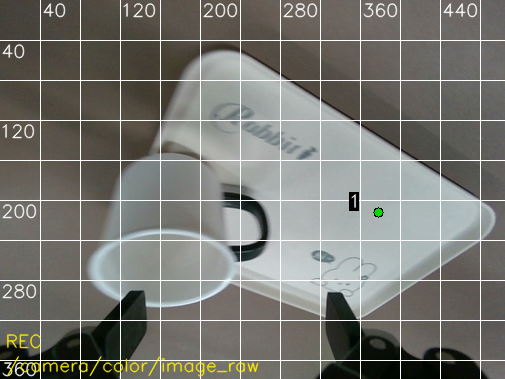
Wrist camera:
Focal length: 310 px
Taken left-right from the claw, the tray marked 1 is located 5.1 in right.
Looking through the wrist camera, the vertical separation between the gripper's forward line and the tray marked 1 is 1.3 in up.
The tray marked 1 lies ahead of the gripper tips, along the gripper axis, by 5.1 in.
